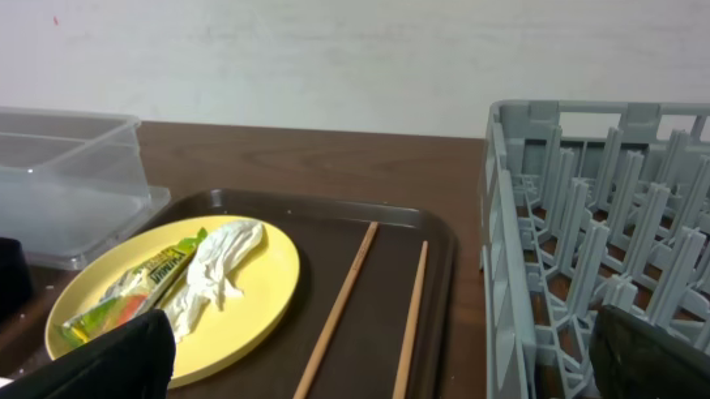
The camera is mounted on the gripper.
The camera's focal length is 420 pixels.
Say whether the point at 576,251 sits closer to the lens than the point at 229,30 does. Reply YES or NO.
YES
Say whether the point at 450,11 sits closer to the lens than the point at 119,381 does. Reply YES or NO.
NO
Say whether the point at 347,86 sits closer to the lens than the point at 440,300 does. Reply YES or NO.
NO
